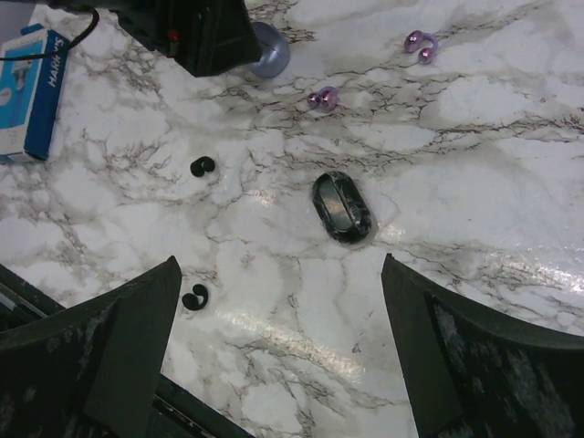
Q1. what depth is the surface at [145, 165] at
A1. Its depth is about 0.428 metres.

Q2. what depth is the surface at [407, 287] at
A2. Its depth is about 0.117 metres.

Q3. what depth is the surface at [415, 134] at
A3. Its depth is about 0.306 metres.

